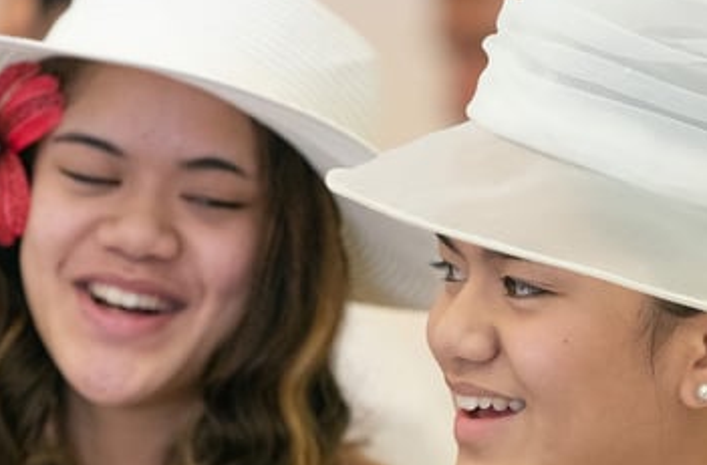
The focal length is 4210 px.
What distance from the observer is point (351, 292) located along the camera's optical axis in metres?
4.43

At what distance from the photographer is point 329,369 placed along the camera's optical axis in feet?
14.0

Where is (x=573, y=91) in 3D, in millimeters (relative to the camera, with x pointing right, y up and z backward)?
(164, 106, -3150)

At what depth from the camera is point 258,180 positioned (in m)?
4.12

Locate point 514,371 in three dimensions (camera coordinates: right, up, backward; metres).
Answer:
(0.12, -0.11, -3.21)

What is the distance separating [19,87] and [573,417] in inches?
45.8

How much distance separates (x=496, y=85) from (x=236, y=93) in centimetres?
72

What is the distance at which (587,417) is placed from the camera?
3204 mm

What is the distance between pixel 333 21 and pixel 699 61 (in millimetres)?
1067

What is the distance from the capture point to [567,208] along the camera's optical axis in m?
3.11

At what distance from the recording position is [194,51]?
4004 mm

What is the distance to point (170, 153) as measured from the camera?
13.4ft

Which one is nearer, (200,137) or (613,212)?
(613,212)

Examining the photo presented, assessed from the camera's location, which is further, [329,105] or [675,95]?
[329,105]

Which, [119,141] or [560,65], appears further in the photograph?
[119,141]

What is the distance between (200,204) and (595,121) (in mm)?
1039

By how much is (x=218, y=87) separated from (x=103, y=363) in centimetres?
33

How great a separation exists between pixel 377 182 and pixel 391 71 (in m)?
4.86

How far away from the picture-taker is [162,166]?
4078 mm

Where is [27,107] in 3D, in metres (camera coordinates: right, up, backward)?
(-0.33, 0.12, -4.20)

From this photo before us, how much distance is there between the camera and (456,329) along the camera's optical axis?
127 inches
